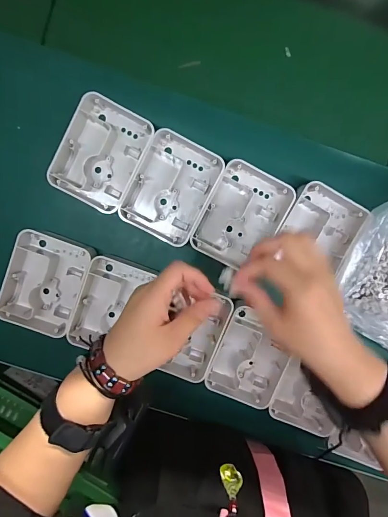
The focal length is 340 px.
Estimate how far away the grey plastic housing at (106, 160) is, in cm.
44.5
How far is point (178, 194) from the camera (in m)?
0.434
